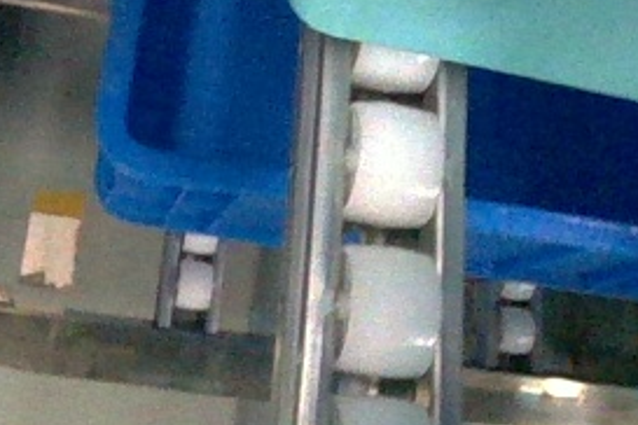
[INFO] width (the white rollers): 2.4 centimetres
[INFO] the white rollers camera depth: 22.2 centimetres
